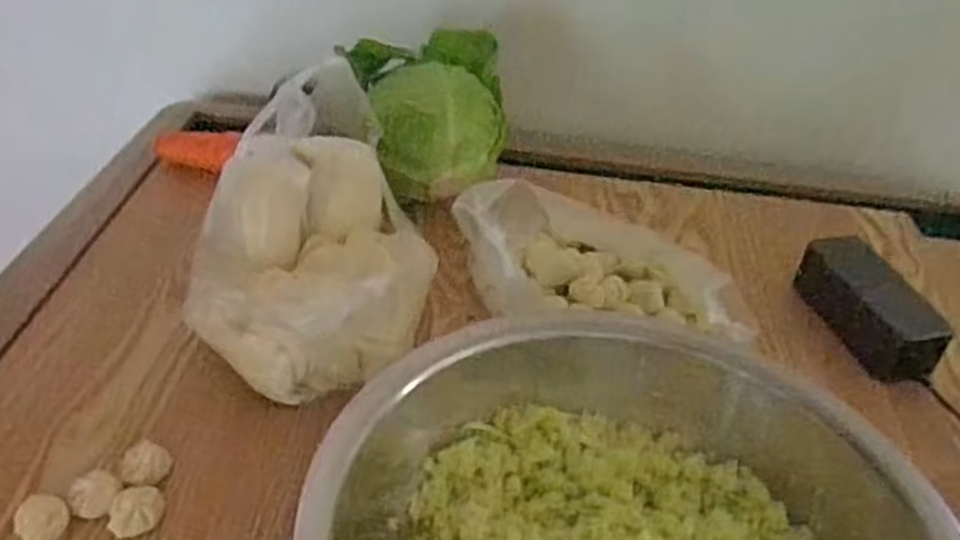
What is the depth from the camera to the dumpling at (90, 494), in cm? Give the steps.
Opposite edges: (106, 470), (78, 517)
Physical size parallel to the image plane: about 3.3 cm
Apparent size = sqrt((106 - 78)^2 + (517 - 470)^2) = 55 px
Focal length: about 840 px
Depth = focal length * physical size / apparent size = 840 * 3.3 / 55 = 50.4 cm
